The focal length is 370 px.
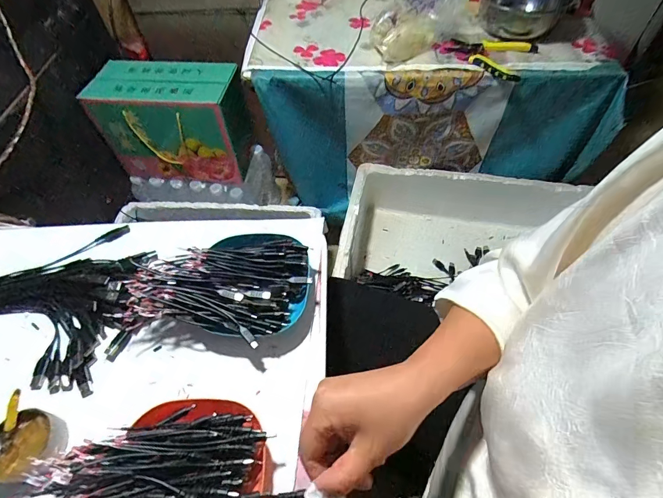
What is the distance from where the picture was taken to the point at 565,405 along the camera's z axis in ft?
0.784

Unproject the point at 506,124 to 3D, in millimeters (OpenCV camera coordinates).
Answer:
(377, -269, 807)

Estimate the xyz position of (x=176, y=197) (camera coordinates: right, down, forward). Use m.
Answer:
(-0.417, -0.139, 1.008)

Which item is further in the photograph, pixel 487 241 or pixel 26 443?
pixel 487 241

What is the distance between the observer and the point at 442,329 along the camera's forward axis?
35.3 cm

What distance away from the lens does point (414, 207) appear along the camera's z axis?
97.5 cm

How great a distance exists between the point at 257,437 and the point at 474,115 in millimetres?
724

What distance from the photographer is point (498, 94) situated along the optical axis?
0.729 metres

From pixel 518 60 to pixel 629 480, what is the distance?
2.391 feet

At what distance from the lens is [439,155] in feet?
2.924

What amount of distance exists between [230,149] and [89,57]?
1.253ft

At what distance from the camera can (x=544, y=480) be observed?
0.239 meters

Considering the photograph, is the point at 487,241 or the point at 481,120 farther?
the point at 487,241

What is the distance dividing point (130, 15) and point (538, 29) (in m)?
0.927

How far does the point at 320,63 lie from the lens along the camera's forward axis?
0.735m

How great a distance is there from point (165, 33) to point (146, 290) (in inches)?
29.74

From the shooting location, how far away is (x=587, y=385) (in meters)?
0.231

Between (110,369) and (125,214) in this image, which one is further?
(125,214)

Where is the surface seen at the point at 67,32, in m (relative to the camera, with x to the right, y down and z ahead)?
(-0.576, -0.473, 0.817)

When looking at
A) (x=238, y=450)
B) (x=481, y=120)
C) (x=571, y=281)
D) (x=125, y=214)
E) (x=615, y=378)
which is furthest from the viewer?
(x=125, y=214)

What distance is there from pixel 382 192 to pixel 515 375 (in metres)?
0.699

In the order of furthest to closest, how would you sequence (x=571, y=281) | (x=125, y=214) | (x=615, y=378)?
(x=125, y=214), (x=571, y=281), (x=615, y=378)

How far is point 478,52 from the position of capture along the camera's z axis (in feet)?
2.410
